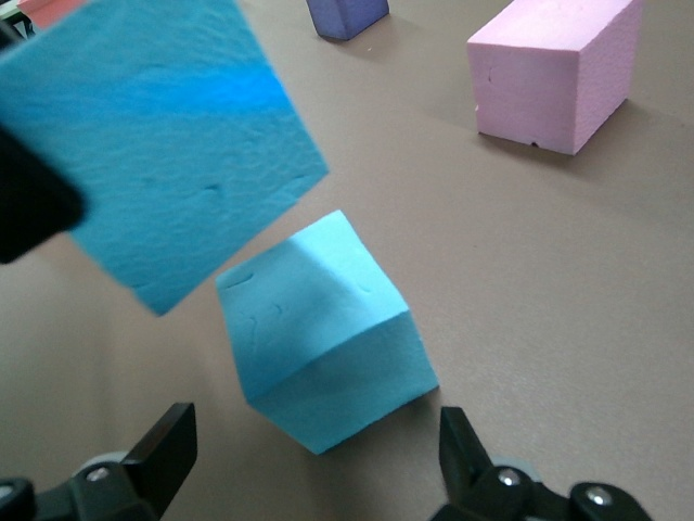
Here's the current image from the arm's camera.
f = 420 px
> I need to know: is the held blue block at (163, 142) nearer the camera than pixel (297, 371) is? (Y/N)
Y
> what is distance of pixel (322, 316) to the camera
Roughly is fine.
Relative to the camera, pixel (322, 316) sits at a depth of 14 cm.
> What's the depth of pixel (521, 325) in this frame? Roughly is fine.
The camera sees pixel (521, 325) at a depth of 18 cm.
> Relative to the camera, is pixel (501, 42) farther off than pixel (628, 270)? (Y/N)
Y
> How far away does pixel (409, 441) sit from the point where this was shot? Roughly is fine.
Seen from the camera, pixel (409, 441) lies at a depth of 17 cm.
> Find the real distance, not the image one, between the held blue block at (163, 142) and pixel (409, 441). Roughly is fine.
The direct distance between the held blue block at (163, 142) and pixel (409, 441) works out to 14 cm.
